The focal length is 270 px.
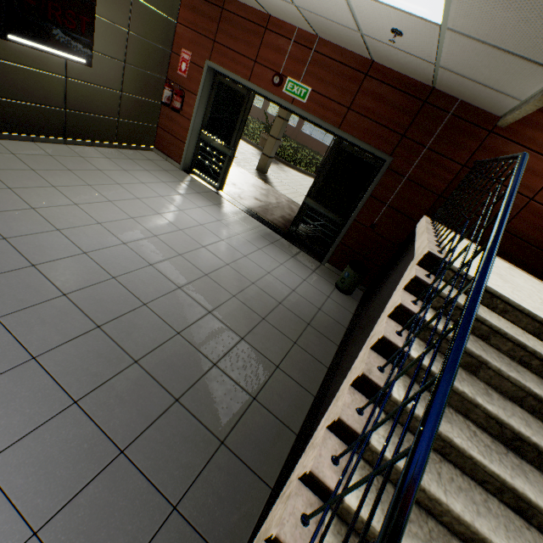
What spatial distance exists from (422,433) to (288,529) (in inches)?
39.4

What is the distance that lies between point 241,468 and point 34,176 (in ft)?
15.2

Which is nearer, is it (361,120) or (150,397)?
(150,397)

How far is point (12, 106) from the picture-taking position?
4.18 m

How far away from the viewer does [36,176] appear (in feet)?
12.8

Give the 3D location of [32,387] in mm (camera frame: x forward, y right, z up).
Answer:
(1922, -1691, -820)

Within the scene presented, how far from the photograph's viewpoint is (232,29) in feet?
16.4

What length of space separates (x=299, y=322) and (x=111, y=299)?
230 centimetres

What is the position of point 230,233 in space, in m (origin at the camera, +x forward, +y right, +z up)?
(4.99, -0.76, 0.69)

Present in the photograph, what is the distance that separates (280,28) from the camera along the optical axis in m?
4.63

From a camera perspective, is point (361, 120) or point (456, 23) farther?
point (361, 120)

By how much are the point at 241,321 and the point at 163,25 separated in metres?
5.98

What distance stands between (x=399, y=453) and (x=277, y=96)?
5.57 metres

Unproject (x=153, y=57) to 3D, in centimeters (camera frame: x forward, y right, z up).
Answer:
(545, -237, 430)

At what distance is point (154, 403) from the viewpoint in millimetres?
2170

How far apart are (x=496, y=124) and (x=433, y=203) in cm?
123

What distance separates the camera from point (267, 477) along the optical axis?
2.09 metres

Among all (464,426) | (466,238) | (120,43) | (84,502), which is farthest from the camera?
(120,43)

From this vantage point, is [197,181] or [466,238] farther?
[197,181]

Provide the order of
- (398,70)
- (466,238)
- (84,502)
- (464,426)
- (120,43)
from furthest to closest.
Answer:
(120,43), (466,238), (398,70), (464,426), (84,502)

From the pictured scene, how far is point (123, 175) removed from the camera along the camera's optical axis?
199 inches

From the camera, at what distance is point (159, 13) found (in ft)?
16.7

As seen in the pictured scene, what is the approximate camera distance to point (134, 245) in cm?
360
